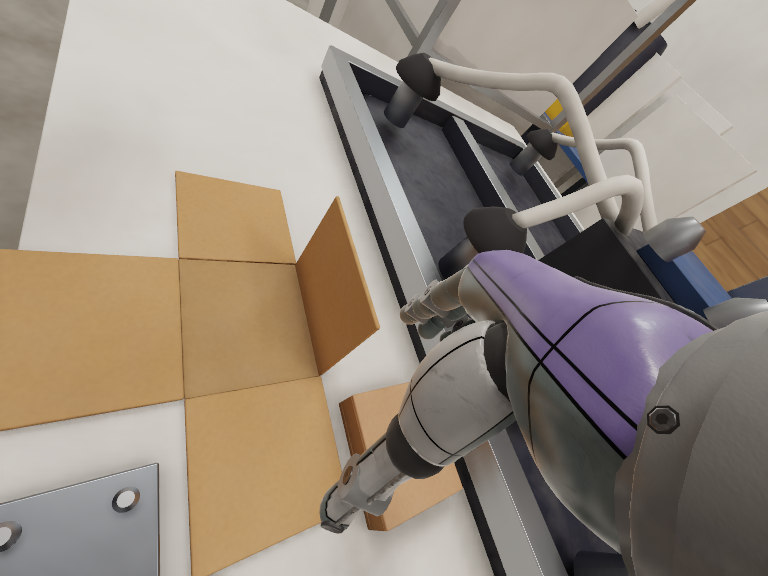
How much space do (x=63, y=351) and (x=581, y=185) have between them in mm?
3223

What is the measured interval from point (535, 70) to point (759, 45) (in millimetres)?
2777

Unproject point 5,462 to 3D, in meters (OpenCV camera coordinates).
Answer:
(-0.271, 0.125, 0.228)

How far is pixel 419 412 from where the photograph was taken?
95mm

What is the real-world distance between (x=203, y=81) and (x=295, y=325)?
0.468 m

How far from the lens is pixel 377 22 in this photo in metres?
1.613

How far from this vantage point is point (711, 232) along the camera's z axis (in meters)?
2.870

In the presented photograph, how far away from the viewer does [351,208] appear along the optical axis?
22.86 inches

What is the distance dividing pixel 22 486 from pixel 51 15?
2165 millimetres

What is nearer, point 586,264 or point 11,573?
point 11,573

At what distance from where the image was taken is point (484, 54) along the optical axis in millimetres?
1422

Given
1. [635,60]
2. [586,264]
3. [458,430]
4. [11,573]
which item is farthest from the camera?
[635,60]

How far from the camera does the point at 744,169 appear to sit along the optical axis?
2.128m

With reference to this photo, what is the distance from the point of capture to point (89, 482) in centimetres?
22.9

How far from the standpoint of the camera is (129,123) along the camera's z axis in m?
0.424

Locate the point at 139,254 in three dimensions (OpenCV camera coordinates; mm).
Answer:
(-267, -37, 347)

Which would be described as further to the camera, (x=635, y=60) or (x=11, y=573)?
(x=635, y=60)

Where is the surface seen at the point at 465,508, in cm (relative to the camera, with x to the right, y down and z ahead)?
(10.2, 27.6, 39.9)

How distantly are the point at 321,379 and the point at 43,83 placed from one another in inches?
68.86

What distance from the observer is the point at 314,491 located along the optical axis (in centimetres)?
31.7

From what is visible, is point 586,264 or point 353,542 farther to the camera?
point 586,264

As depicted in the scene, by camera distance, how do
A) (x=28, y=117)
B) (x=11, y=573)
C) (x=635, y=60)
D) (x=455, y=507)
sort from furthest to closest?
(x=635, y=60)
(x=28, y=117)
(x=455, y=507)
(x=11, y=573)

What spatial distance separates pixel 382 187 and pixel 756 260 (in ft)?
12.334
